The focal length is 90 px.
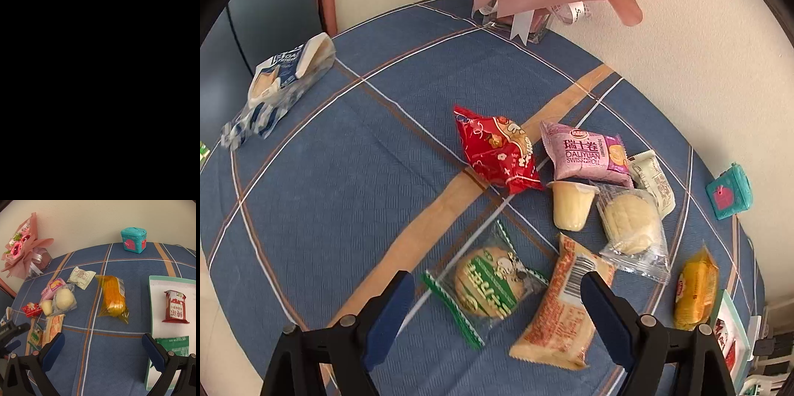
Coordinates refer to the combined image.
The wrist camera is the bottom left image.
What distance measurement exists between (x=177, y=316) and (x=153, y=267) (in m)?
0.165

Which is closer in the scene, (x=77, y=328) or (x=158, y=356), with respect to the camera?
(x=158, y=356)

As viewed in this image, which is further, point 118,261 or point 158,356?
point 118,261

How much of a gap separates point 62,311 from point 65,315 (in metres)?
0.024

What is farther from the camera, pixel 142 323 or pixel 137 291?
pixel 137 291

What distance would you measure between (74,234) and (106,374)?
1.761ft

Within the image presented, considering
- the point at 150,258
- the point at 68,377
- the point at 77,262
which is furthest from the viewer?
the point at 77,262

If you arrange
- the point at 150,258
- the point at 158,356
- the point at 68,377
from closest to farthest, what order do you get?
1. the point at 158,356
2. the point at 68,377
3. the point at 150,258

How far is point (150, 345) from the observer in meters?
0.074

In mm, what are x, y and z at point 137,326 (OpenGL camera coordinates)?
(78, -57, -167)

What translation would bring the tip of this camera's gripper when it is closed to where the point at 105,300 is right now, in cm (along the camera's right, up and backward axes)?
(0.7, 4.3, -5.0)

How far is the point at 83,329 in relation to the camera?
0.658ft

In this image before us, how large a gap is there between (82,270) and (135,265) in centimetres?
16.6

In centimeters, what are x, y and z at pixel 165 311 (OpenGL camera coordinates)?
(14.3, -2.7, -15.9)

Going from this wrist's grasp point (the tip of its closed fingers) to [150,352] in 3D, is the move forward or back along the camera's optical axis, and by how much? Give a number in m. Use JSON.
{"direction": "back", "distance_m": 0.053}

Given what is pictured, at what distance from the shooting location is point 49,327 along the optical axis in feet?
0.636

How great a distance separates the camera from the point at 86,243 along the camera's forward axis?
0.411 metres

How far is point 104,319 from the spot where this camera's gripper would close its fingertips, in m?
0.074

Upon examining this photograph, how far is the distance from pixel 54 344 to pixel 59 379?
6.64 inches

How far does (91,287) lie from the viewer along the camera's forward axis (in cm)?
26.2

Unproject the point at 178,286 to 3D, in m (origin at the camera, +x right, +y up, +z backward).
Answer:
(0.208, 0.037, -0.174)

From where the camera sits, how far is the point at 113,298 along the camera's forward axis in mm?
169

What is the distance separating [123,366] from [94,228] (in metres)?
0.492

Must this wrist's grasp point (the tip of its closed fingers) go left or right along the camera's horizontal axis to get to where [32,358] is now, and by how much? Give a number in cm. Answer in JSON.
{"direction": "left", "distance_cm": 6.5}

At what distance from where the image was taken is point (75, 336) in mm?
197

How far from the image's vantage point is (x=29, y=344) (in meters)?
0.223

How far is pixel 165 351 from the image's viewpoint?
5.7 cm
